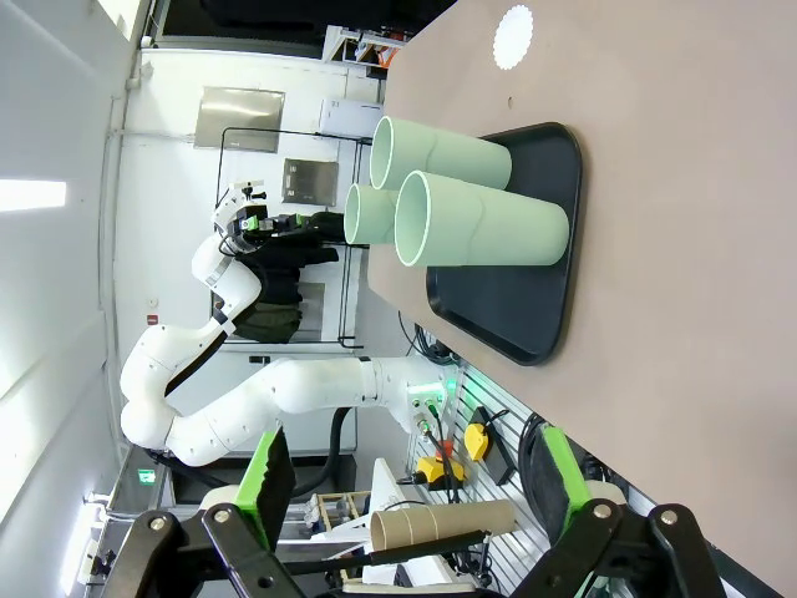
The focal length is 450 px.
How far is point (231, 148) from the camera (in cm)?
380.4
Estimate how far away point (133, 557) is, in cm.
7.9
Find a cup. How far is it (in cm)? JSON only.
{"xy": [407, 146], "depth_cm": 46.4}
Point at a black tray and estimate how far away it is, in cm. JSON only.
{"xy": [507, 305], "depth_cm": 53.5}
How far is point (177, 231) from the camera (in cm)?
378.9
